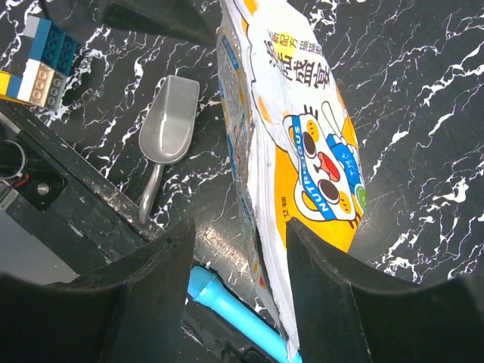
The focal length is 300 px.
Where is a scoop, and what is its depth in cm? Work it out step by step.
Pixel: (167, 128)
Opposite edges: (140, 221), (183, 77)
Span in the image = sqrt((183 - 140)**2 + (221 - 77)**2) = 150 px
Actual span ~ 23.0 cm
Depth = focal length * actual span / span in the image = 300 * 23.0 / 150 = 46.0 cm
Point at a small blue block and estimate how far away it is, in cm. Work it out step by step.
Pixel: (13, 85)
Opposite edges: (11, 96), (16, 76)
Span in the image = sqrt((16 - 11)**2 + (96 - 76)**2) = 21 px
Actual span ~ 3.1 cm
Depth = focal length * actual span / span in the image = 300 * 3.1 / 21 = 44.3 cm
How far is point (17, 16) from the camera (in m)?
0.518
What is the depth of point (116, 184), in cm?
49.5
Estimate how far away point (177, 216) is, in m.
0.486
